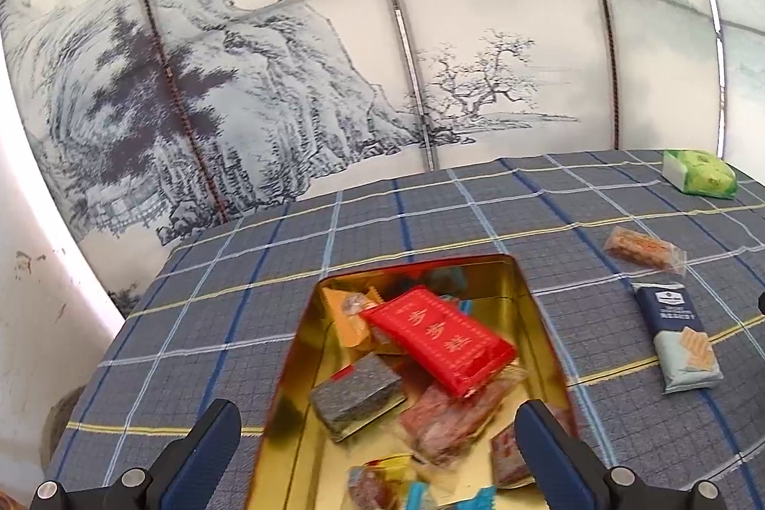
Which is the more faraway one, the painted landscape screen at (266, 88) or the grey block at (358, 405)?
painted landscape screen
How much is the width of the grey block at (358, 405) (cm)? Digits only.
3.8
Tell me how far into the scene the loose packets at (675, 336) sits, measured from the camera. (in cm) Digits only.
20.7
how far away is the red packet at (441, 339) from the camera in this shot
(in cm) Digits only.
24.1
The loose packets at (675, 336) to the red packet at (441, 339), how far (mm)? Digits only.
197
